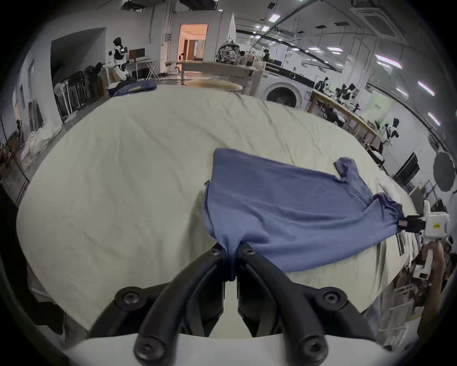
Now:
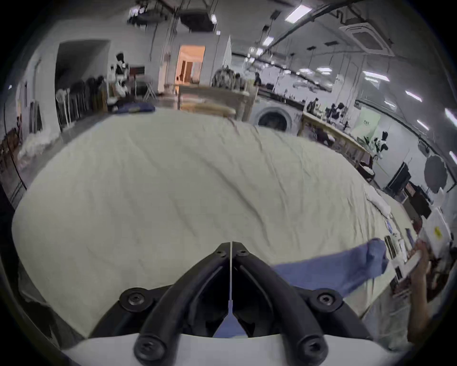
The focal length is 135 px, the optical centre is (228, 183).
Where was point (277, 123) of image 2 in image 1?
[286, 100]
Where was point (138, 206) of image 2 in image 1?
[138, 185]
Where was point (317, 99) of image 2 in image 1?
[327, 78]
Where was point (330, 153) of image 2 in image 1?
[341, 132]
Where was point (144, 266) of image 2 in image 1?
[145, 250]
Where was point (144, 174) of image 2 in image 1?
[145, 151]
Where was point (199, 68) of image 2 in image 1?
[203, 45]
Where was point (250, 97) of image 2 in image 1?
[258, 72]
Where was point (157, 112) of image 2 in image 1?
[158, 89]
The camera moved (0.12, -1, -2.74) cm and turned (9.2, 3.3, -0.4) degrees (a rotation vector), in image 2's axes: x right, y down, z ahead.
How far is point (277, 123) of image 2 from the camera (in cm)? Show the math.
Match in image 1: (286, 100)
Lens distortion: too large to triangulate
Depth by eye ~ 141.2 cm
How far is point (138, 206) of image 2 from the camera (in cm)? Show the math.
Match in image 1: (138, 185)
Lens distortion: too large to triangulate
Depth by eye ~ 24.8 cm
